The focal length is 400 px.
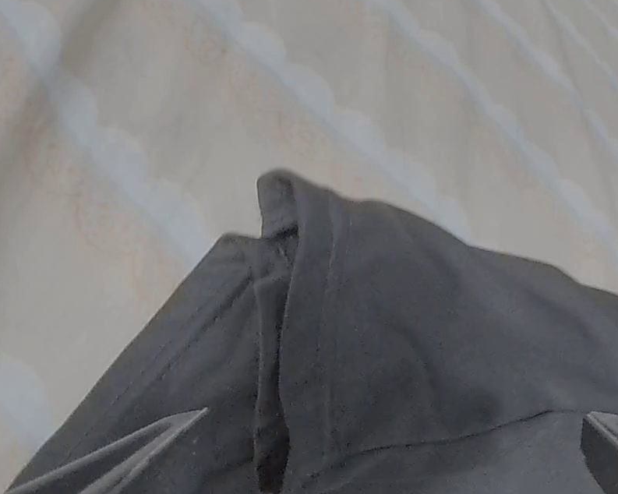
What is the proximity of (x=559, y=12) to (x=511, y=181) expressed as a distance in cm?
19.1

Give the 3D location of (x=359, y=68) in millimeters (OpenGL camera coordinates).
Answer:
(21, 81, -174)

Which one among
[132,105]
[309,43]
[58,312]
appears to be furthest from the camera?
[309,43]

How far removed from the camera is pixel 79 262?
4.94 inches

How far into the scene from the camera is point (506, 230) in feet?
0.556

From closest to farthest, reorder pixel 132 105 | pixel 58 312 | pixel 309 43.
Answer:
1. pixel 58 312
2. pixel 132 105
3. pixel 309 43

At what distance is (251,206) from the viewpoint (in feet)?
0.475

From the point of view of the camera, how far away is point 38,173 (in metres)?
0.127

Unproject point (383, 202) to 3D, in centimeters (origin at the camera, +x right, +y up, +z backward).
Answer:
(2.8, 1.7, -15.0)

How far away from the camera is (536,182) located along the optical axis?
0.605 feet

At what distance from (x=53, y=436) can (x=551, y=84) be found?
297 millimetres

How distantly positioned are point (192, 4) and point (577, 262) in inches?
8.73

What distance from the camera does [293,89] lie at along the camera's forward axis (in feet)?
0.532

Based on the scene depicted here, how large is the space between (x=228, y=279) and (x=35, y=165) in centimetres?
7.8

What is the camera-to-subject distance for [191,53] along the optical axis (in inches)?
6.10

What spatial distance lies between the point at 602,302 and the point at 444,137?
0.116m

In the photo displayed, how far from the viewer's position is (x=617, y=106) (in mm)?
234

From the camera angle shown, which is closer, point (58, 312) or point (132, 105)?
point (58, 312)

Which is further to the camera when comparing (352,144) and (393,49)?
(393,49)

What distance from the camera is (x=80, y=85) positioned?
13.8 cm

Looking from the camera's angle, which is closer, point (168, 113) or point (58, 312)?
point (58, 312)

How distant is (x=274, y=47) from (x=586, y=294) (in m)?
0.187

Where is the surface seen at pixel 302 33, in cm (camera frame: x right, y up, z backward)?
(-0.6, 9.7, -17.1)
